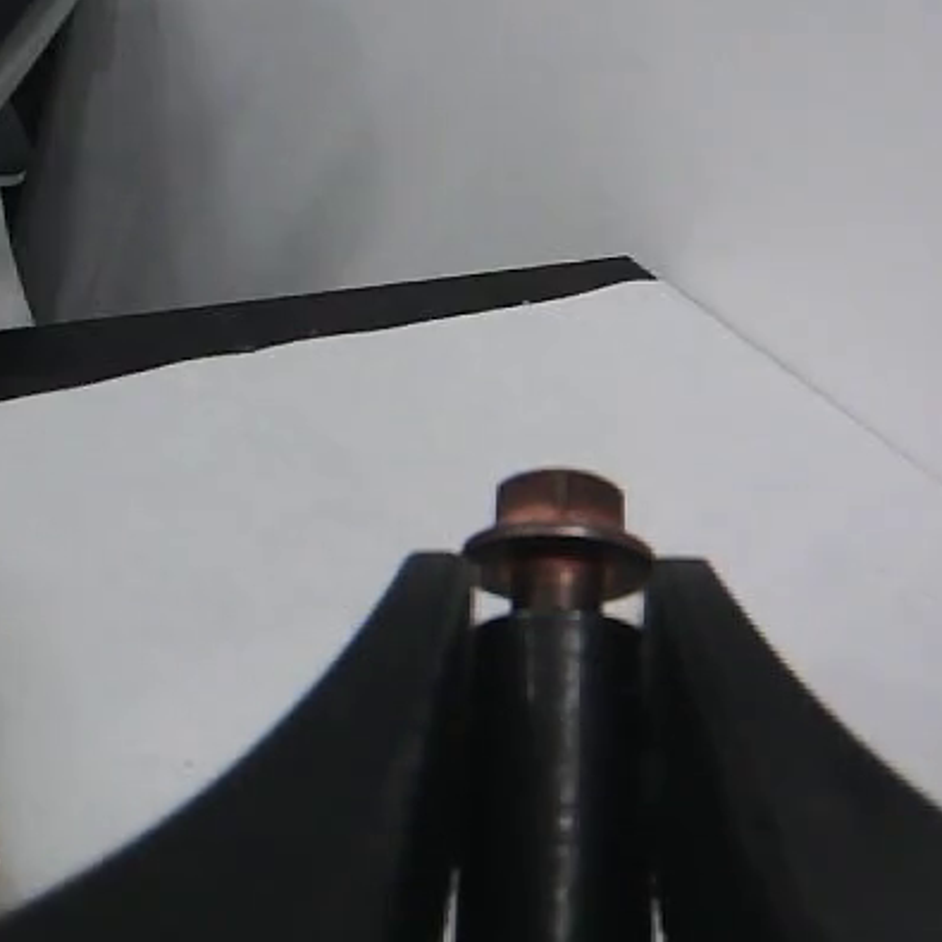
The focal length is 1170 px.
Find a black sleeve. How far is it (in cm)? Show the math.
Location: (554, 759)
Edges: (468, 779), (642, 779)
Apparent size = 642 - 468 = 174 px
Real size ~ 1.6 cm
Depth = focal length * real size / apparent size = 1170 * 1.6 / 174 = 10.8 cm
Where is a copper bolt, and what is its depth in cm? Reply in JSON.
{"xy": [559, 528], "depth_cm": 11.1}
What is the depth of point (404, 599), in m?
0.103
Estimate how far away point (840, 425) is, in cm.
75.2
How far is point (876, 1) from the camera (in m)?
0.699
